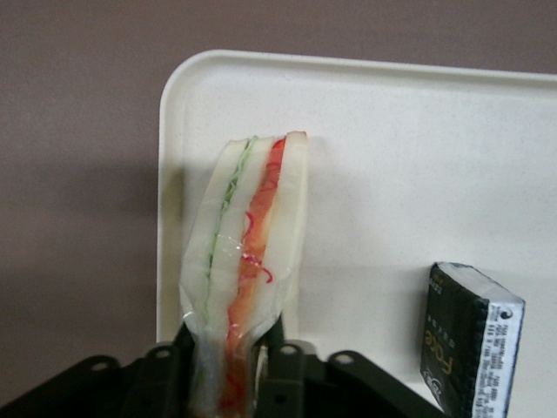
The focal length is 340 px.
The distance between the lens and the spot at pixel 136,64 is 199 mm.
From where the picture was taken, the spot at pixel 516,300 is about 160 mm away.
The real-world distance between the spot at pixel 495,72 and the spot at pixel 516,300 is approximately 125 mm.
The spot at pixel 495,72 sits 191 mm from the camera.
